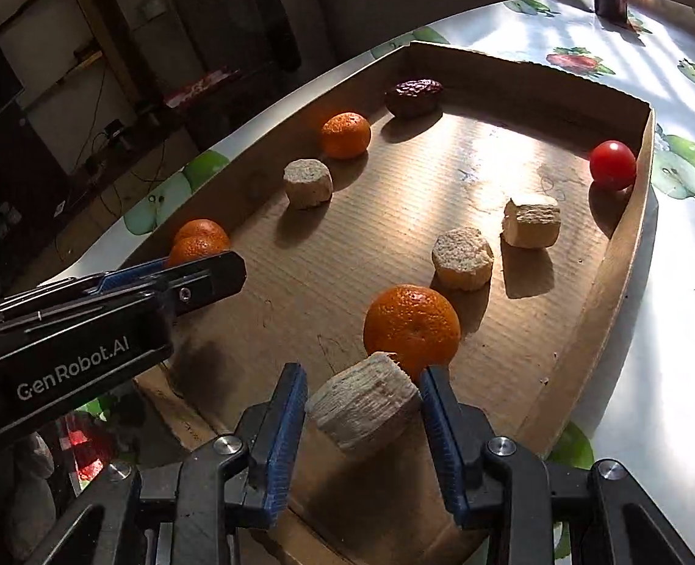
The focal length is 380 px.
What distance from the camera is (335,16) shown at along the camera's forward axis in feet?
5.338

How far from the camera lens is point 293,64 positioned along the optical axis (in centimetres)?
163.1

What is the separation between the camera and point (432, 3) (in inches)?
48.27

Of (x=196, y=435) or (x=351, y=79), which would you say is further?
(x=351, y=79)

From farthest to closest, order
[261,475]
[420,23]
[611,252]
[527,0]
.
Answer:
[420,23]
[527,0]
[611,252]
[261,475]

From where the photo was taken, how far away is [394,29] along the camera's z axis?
1475 millimetres

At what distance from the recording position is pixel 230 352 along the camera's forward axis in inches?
6.85

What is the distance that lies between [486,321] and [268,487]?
11.4 cm

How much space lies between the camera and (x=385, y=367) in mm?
115

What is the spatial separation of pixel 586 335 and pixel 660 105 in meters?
0.271

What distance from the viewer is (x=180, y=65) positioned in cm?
148.8

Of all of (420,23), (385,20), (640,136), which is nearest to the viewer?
(640,136)

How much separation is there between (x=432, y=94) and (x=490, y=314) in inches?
6.71

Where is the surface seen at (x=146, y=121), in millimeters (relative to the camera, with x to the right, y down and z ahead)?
(-936, -737, 1439)

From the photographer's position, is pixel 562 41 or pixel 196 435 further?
pixel 562 41

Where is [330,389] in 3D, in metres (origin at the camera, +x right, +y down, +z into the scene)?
(-0.005, 0.033, 0.114)

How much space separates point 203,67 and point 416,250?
6.195 ft

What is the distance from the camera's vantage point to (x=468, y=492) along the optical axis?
67mm

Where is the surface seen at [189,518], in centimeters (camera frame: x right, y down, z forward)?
(-3.0, 4.4, 5.5)

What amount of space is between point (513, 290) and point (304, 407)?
0.342 ft

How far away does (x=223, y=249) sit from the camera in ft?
0.629

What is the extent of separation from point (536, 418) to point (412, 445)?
0.047 m

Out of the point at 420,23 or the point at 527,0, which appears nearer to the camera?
the point at 527,0
